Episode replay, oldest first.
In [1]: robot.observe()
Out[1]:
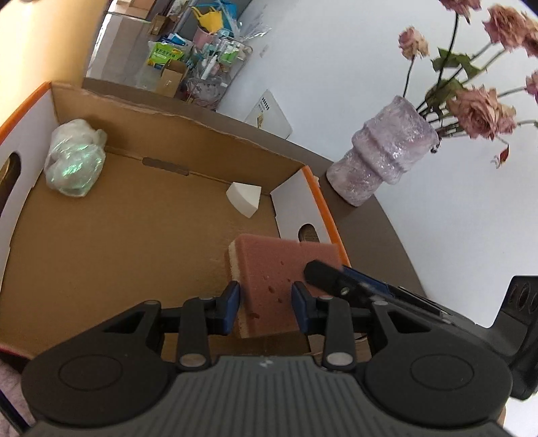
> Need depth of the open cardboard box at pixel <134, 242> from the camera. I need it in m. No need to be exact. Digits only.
0.20
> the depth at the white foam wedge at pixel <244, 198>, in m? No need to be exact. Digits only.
0.29
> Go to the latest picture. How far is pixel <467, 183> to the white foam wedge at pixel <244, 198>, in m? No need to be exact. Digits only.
0.55
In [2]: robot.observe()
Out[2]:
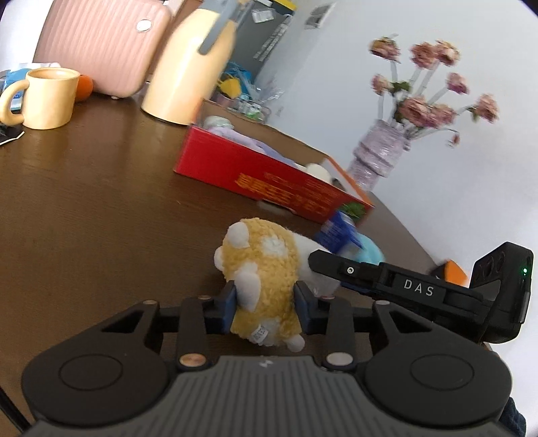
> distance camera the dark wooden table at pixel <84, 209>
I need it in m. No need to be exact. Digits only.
0.19
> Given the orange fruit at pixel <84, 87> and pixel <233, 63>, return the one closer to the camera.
orange fruit at pixel <84, 87>
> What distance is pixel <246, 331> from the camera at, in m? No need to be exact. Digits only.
0.13
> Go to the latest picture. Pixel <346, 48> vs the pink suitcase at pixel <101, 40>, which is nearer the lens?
pink suitcase at pixel <101, 40>
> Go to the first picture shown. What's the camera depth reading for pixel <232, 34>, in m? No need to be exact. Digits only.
1.59
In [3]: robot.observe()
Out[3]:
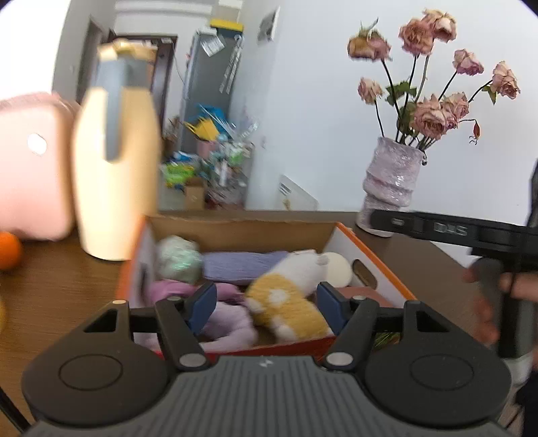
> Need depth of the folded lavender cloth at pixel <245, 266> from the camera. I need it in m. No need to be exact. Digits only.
0.33
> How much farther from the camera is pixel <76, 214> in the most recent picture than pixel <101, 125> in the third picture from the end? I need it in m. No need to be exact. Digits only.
0.14
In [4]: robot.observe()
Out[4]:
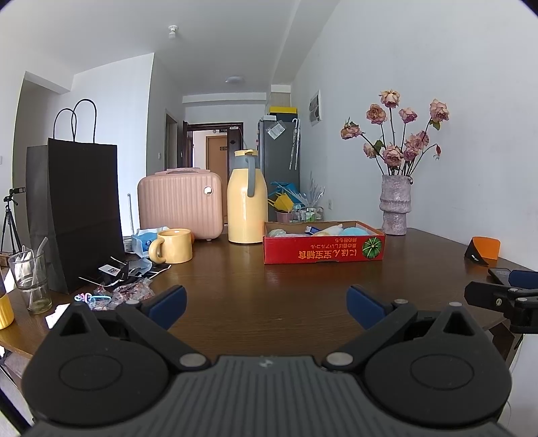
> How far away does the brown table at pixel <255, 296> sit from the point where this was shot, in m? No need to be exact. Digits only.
0.46
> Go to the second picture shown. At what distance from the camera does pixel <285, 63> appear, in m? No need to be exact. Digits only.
2.08
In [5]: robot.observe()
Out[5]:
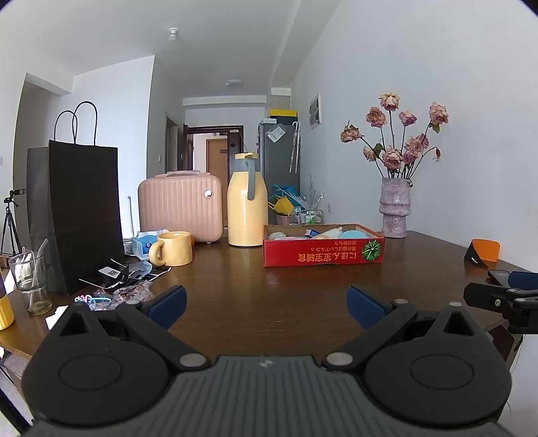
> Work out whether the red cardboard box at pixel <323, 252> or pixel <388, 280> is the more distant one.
red cardboard box at pixel <323, 252>
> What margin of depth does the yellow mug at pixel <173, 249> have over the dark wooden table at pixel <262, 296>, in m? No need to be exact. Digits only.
0.16
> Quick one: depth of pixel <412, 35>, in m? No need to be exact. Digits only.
0.82
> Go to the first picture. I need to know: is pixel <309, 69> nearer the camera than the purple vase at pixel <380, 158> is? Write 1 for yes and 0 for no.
0
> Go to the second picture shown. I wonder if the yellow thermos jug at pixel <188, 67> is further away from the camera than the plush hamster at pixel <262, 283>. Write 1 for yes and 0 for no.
1
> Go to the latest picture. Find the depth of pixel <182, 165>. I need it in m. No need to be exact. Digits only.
4.47
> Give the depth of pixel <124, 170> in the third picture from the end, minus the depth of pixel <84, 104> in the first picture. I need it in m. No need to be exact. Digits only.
0.11
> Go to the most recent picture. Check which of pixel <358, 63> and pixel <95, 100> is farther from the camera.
pixel <95, 100>
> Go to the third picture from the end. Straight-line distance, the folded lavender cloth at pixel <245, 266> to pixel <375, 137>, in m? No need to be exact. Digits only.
0.81
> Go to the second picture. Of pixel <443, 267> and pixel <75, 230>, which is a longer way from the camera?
pixel <443, 267>
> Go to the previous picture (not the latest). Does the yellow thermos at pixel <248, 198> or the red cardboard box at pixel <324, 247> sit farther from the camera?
yellow thermos
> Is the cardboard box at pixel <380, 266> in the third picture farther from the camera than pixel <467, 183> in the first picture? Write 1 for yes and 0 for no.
0
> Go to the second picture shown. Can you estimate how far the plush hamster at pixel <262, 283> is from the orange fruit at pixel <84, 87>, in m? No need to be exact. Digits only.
0.49
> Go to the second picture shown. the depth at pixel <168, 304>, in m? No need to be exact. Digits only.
0.17
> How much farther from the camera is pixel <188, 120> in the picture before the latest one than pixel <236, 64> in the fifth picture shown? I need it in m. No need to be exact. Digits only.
1.61
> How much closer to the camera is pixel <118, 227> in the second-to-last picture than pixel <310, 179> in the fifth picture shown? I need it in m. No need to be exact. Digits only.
2.37
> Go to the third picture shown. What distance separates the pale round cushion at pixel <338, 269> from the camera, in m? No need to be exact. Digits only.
0.35
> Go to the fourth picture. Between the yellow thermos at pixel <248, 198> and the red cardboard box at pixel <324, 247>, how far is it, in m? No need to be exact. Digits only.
0.31
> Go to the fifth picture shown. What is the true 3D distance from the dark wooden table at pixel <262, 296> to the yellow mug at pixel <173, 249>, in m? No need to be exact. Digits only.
0.29
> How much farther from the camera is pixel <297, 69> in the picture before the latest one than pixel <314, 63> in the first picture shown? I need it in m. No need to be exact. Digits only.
2.16
